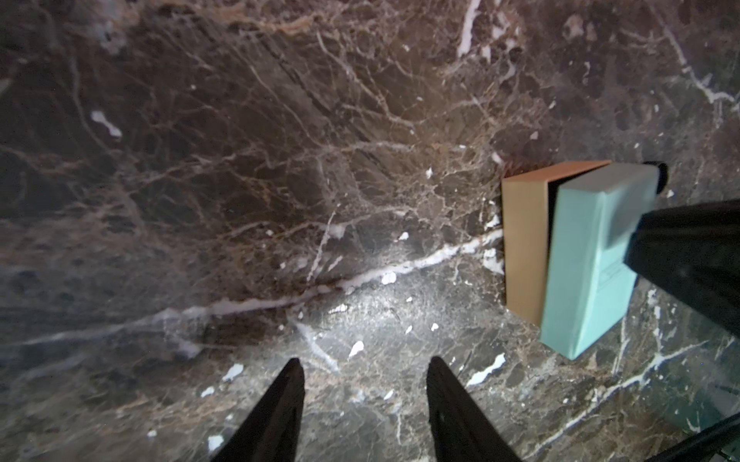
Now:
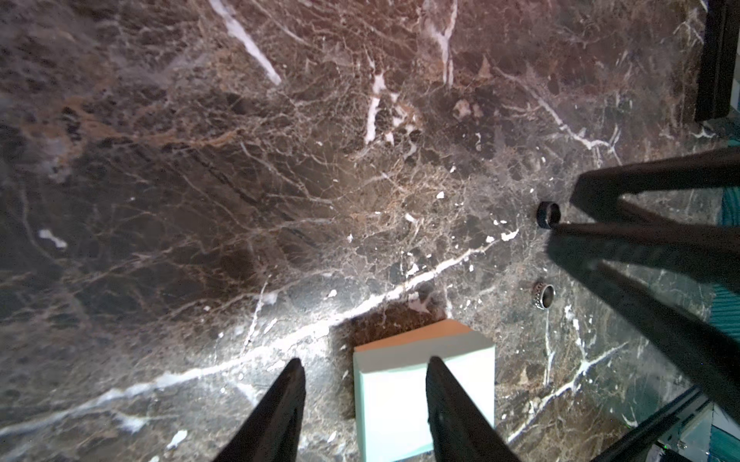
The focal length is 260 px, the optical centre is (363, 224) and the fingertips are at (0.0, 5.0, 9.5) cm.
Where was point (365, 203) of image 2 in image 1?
[450, 133]
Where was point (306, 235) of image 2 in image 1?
[381, 161]
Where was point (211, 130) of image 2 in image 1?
[284, 12]
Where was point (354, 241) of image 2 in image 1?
[432, 178]
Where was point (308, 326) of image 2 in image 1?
[375, 269]
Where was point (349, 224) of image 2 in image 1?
[429, 155]
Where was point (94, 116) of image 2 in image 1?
out of view
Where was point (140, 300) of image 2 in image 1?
[198, 212]
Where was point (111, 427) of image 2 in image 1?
[167, 349]
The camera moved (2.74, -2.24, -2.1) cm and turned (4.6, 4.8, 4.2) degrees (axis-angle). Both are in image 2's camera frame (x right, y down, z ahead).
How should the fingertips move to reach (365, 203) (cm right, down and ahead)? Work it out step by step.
Match in image 1: (450, 133)
Lens distortion: small
With the camera's turn undone = (450, 133) rotated by (-4.6, -4.8, -4.2) degrees = (419, 153)
Parallax in x = 419 - 365 = 54 px
Pixels from centre = 419 - 363 = 56 px
Depth = (focal length × move right - pixels from centre × move ahead) / parallax = (260 × 2.74 - 56 × (-2.1)) / 54 = (712.4 - (-117.6)) / 54 = 830 / 54 = 15.4 cm
Right of the camera = (x - centre x) × depth / focal length = (365 - 363) × 15.4 / 260 = 0.1 cm
Down from the camera = (y - centre y) × depth / focal length = (203 - 224) × 15.4 / 260 = -1.2 cm
Offset = (right, down, depth) - fingertips = (0.1, -1.2, 15.4) - (0.0, 5.0, 9.5) = (0.1, -6.2, 5.9) cm
Between the fingers? no
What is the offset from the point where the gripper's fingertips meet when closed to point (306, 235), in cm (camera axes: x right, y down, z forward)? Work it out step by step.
Match in image 1: (381, 161)
Lens distortion: small, but non-square pixels can throw off triangulation
Estimated depth ≈ 14.0 cm
Right of the camera = (x - centre x) × depth / focal length = (306 - 363) × 14.0 / 260 = -3.1 cm
Down from the camera = (y - centre y) × depth / focal length = (235 - 224) × 14.0 / 260 = 0.6 cm
Offset = (right, down, depth) - fingertips = (-3.1, 0.6, 14.0) - (0.0, 5.0, 9.5) = (-3.1, -4.4, 4.5) cm
Between the fingers? no
